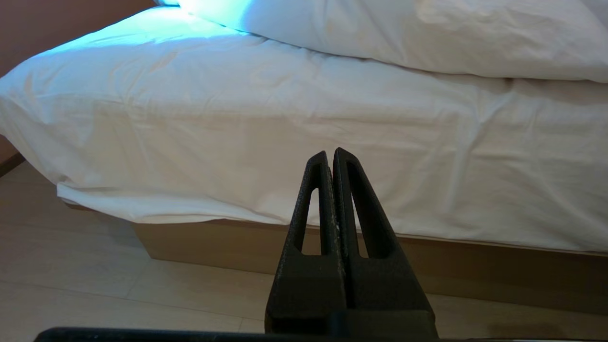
the floor @ x=93, y=285 z-depth (inches): 35
pixel x=561, y=194 z-depth (inches): 18
pixel x=569, y=41 z-depth (inches): 15
pixel x=72, y=243 z-depth (inches): 39
pixel x=163, y=287 z-depth (inches): 34
pixel x=514, y=234 z-depth (inches): 20
depth to pixel x=396, y=186 (inches): 20
pixel x=319, y=127 depth value (inches): 20
